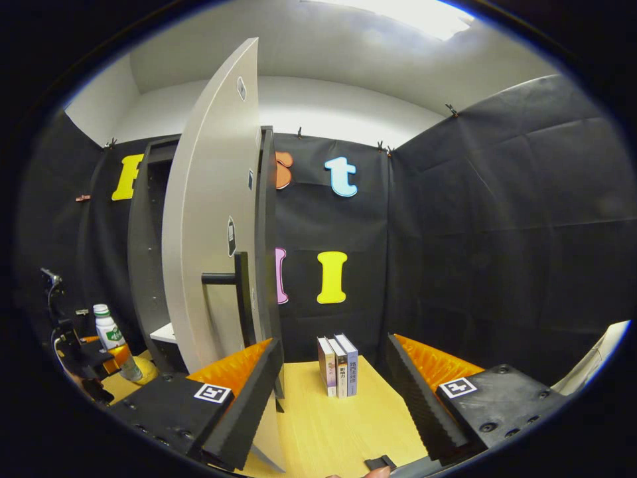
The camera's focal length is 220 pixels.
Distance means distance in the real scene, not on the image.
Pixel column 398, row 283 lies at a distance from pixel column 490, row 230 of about 63 cm.
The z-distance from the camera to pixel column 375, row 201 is 122 cm.
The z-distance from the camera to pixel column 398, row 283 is 109 cm.
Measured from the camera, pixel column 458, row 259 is 72 cm away.
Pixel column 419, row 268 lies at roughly 95 cm from the camera.
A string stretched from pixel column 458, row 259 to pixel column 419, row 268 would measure 26 cm.
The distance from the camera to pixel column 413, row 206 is 102 cm.
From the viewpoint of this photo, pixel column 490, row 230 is 57 cm away.
